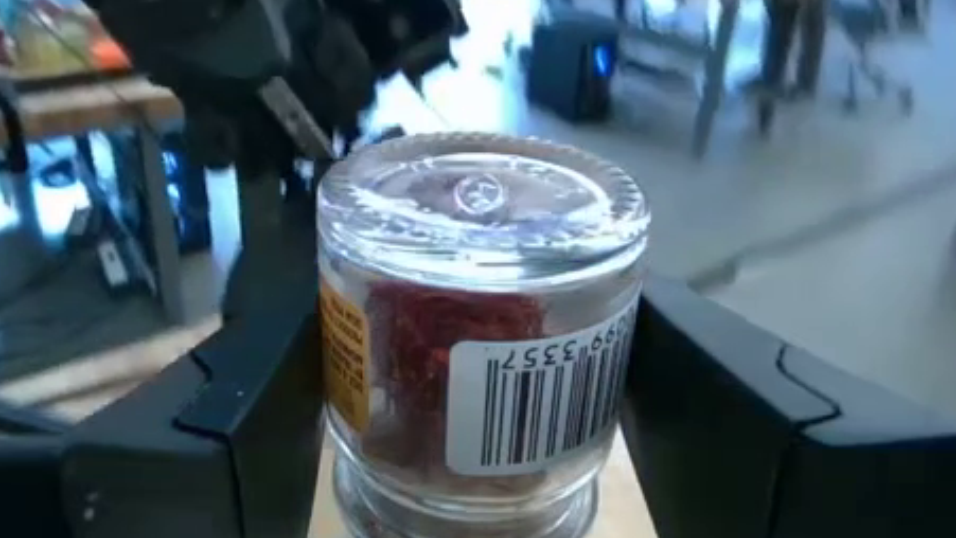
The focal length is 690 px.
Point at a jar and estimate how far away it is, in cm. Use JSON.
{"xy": [484, 227], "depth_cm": 7.6}
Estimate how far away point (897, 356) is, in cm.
210.7
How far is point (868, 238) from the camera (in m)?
2.760
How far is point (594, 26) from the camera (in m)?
3.684
